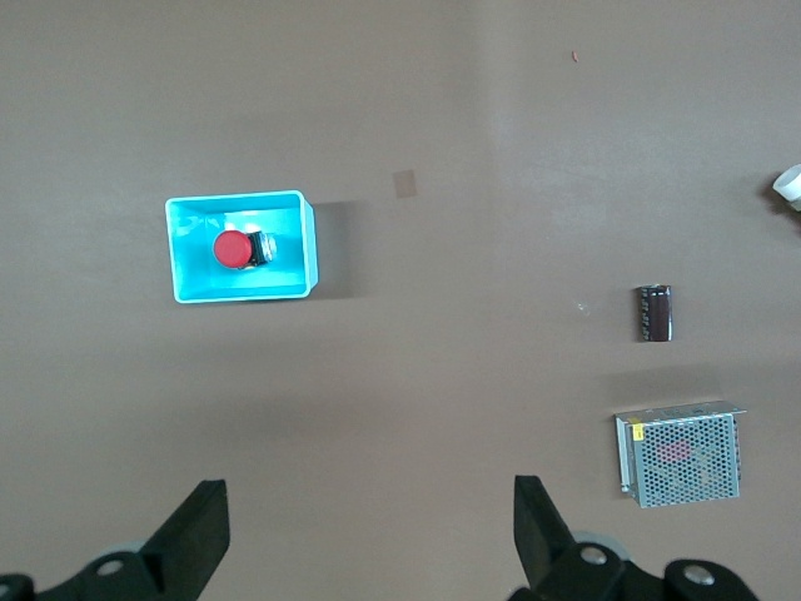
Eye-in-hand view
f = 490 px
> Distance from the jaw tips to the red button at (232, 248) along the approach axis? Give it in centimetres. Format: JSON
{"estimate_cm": 33.4}
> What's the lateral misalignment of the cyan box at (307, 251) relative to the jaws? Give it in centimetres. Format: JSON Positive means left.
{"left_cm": 9.0}
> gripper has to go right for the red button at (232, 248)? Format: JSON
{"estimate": false}
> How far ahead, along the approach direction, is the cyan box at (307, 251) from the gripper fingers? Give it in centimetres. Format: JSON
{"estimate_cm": 34.1}
